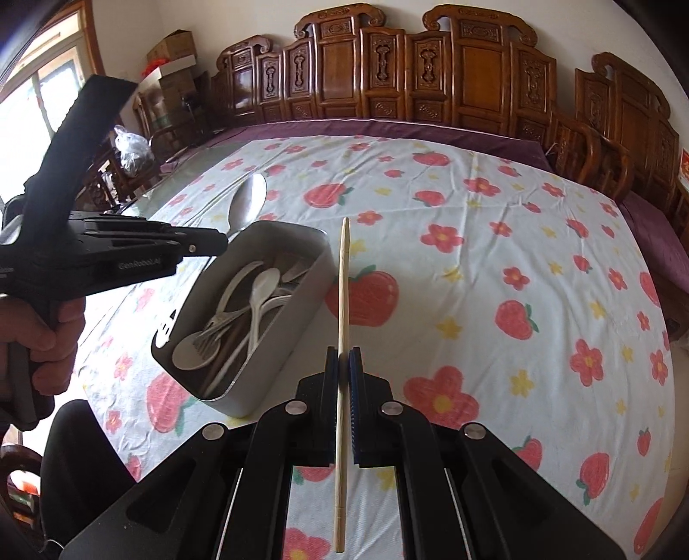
Find which of the grey container at (276,345) and point (151,117) lies farther from the camera. Answer: Point (151,117).
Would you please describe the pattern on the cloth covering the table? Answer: The white cloth is printed with red and pink fruits, flowers and small yellow stars.
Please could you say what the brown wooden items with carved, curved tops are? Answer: Carved wooden seat backs
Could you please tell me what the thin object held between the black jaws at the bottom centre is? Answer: A wooden chopstick
